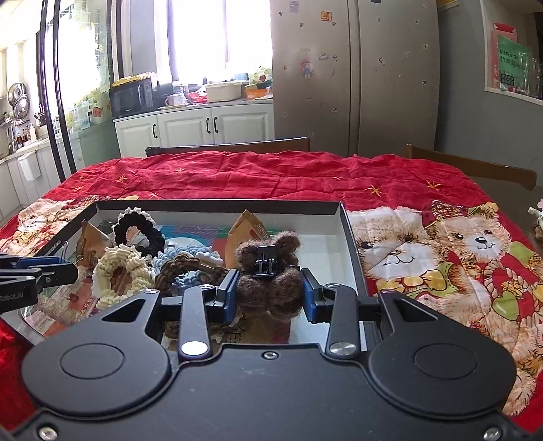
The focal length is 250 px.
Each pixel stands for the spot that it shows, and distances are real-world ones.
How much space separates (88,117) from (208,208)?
2.058m

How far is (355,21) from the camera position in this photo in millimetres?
932

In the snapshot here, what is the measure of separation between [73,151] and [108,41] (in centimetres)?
108.0

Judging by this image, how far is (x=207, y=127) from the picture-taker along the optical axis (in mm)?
1675

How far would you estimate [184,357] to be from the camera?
0.052 meters

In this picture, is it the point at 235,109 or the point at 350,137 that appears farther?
the point at 235,109

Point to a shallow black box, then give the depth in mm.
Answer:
[217,204], 273 mm

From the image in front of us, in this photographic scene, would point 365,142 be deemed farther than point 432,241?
Yes

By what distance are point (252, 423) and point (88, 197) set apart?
19.96 inches

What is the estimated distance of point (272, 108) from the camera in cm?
155.9

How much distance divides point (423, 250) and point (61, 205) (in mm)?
591

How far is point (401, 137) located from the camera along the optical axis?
1.190 meters

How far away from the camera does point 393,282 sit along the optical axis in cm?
20.1

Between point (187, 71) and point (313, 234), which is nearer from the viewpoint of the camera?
point (313, 234)

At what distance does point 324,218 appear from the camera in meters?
0.262

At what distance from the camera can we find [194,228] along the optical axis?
279 mm

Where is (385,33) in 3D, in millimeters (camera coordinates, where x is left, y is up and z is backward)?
(-581, 905, -936)

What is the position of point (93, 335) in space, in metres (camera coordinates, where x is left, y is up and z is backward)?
(0.048, -0.034, -0.051)

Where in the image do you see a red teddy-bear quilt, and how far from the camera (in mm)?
(441, 257), 219 mm
